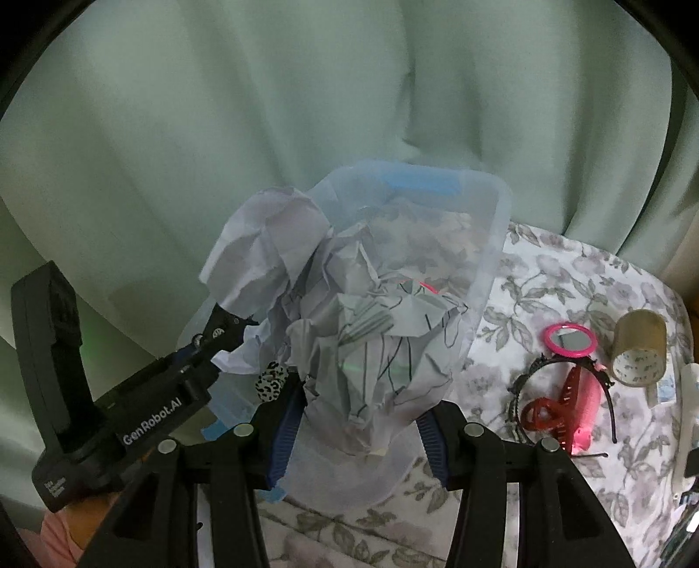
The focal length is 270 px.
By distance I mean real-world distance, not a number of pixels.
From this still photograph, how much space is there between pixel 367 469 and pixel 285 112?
428 millimetres

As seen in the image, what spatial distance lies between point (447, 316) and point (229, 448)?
82 mm

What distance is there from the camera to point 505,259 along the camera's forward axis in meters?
0.34

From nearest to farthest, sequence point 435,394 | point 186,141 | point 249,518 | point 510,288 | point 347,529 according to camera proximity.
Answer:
point 249,518, point 435,394, point 347,529, point 186,141, point 510,288

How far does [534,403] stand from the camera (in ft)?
0.69

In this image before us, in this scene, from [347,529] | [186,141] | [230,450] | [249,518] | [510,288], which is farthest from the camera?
[510,288]

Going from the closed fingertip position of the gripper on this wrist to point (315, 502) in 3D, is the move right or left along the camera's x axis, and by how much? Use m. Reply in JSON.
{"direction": "left", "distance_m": 0.040}

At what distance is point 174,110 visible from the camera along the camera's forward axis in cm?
20.2

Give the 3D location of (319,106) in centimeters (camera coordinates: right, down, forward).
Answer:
(-4.6, -25.5, 27.9)

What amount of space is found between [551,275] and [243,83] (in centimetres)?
48.5

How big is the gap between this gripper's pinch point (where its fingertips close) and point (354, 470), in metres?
0.16

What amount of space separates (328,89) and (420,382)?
354mm

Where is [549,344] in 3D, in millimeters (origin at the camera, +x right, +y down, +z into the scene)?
(219, 46, 244)

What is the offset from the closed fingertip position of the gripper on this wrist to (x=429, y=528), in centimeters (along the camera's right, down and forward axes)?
(6.6, 16.5, 4.5)

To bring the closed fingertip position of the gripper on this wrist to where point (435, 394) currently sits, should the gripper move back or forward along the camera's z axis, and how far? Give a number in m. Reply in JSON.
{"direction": "back", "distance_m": 0.042}

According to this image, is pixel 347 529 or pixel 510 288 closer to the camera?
pixel 347 529

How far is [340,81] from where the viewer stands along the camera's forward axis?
25.7 cm

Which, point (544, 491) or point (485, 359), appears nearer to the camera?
point (544, 491)

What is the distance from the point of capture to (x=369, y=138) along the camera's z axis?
323 mm

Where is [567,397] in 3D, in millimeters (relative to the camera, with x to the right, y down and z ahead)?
(210, 92, 194)

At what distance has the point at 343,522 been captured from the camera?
19.4 cm

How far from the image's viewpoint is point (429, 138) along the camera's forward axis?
1.114 ft

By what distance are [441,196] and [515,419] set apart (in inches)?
10.02

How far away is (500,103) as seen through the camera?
23.3 centimetres

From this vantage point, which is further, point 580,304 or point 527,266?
point 527,266

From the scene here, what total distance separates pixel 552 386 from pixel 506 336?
8.1 centimetres

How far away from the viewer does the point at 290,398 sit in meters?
0.10
